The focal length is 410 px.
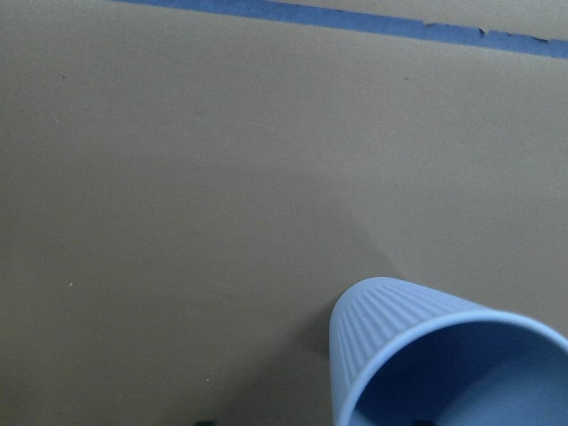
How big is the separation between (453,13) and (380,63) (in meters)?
0.047

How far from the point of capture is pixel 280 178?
0.725ft

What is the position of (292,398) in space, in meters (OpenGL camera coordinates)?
(0.004, -0.101, -0.227)

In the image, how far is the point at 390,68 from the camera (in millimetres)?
220

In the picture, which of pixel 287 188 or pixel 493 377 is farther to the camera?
pixel 287 188

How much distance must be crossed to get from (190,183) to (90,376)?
4.65 inches

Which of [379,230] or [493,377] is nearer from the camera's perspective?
[493,377]

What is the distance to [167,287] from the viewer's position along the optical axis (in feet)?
0.728

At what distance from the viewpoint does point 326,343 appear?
0.226 meters

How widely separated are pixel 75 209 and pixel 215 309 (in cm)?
9.1

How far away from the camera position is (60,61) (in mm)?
214

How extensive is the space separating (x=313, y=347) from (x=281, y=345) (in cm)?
1.8

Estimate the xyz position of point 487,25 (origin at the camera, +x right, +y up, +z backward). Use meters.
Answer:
(0.109, 0.102, -0.221)

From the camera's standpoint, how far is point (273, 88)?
219 mm

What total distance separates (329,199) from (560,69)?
0.472 feet

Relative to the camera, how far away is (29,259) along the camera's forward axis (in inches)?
8.61

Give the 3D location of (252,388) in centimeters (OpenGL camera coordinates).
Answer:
(-1.7, -9.5, -22.6)

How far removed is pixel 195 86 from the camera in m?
0.217

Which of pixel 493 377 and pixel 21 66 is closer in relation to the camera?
pixel 493 377

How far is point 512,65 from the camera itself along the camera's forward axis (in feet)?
0.728

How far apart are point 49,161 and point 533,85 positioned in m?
0.262
